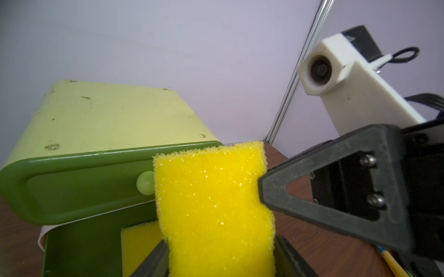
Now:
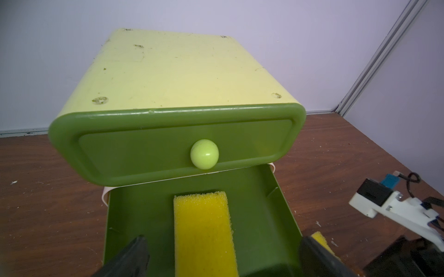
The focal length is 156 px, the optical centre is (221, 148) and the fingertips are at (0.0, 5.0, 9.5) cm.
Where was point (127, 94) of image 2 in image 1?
[78, 140]
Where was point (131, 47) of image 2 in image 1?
[78, 99]
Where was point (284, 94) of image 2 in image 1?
[208, 135]
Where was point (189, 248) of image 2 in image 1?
out of view
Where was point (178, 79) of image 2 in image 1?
[125, 126]
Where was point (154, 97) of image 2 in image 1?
[103, 142]
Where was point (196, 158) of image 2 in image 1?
[142, 187]
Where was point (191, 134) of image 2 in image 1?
[136, 168]
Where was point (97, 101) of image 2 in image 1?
[49, 147]
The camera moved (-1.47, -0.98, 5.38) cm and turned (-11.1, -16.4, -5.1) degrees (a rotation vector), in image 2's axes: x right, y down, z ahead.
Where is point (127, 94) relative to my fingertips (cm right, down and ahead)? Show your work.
In image 1: (78, 140)
Lens distortion: small
Without the rotation = (78, 140) rotated by (11.1, 16.4, 5.1) degrees = (144, 104)
Shift in x = 144 − 127 = 17 px
Pixels from centre = 144 − 221 = -77 px
Depth = (focal length × move right − pixels from centre × move ahead) / shift = (156 × (-1.47) − (-77) × 5.38) / 17 = (-229.32 − (-414.26)) / 17 = 184.94 / 17 = 10.9 cm
Right of the camera ≈ -6.6 cm
Down from the camera ≈ -3.6 cm
Offset = (right, down, depth) − fingertips = (-6.6, -3.6, 10.9) − (0.0, 5.0, 9.5) = (-6.6, -8.6, 1.4) cm
If I closed now, would that point be between the fingertips? no
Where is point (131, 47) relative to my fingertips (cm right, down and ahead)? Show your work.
In image 1: (78, 99)
Lens distortion: small, but non-square pixels can throw off triangulation
Estimated depth ≈ 18.3 cm
Right of the camera ≈ -10.7 cm
Down from the camera ≈ -11.2 cm
Offset = (right, down, depth) − fingertips = (-10.7, -11.2, 18.3) − (0.0, 5.0, 9.5) = (-10.7, -16.2, 8.8) cm
If I closed now, would that point be between the fingertips? no
